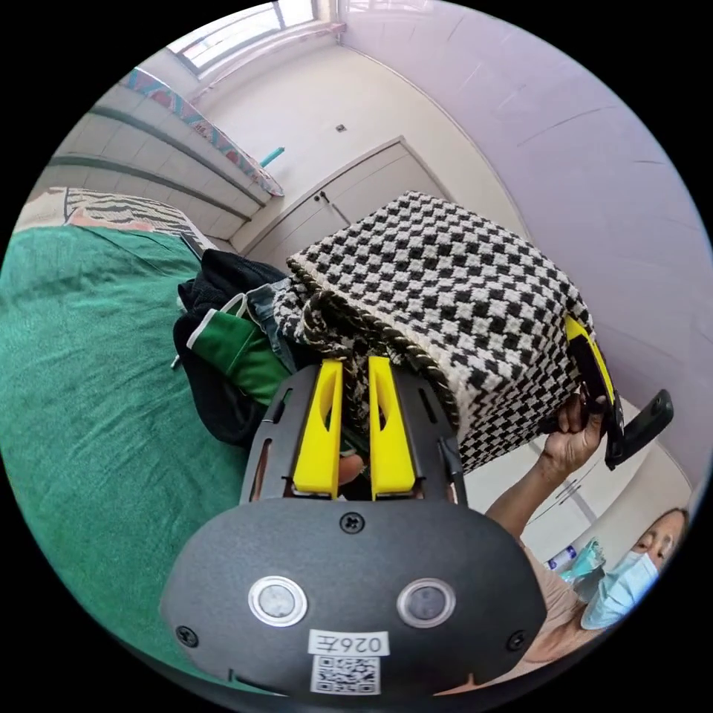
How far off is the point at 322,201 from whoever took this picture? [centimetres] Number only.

169.8

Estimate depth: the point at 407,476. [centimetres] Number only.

6.6

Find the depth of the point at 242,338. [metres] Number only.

0.257

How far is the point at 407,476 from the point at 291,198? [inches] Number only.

96.0

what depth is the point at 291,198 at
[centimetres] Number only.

166.2

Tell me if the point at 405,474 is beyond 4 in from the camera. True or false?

false

